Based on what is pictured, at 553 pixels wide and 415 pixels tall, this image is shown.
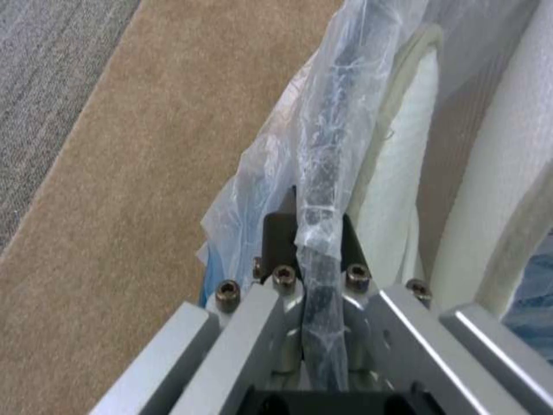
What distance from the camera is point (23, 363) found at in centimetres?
33.4

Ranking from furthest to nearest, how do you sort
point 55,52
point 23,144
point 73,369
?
point 55,52 → point 23,144 → point 73,369

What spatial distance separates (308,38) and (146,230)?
0.41 m

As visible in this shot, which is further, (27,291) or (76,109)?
(76,109)

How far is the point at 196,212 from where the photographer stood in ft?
1.39

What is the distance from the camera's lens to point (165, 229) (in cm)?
40.9

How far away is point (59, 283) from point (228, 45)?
0.40m

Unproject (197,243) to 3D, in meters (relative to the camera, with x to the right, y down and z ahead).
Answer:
(-0.116, 0.036, 0.409)

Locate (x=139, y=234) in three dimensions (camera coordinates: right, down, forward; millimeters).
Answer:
(-197, 26, 401)

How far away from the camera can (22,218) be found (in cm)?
38.7

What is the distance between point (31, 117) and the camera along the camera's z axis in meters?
0.44

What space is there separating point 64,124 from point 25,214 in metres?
0.12

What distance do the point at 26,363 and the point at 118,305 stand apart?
10.7cm

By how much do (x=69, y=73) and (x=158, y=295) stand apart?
13.27 inches

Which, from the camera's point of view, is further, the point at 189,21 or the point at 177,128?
the point at 189,21

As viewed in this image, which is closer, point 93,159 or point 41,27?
point 93,159

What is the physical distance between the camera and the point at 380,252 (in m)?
0.14

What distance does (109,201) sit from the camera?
0.41 m

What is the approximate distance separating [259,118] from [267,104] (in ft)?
0.10

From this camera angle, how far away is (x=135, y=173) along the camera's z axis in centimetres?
42.9

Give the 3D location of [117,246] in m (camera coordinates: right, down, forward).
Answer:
(-0.224, 0.038, 0.392)

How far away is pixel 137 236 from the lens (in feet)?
1.31

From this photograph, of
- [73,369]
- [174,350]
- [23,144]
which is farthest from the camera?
[23,144]
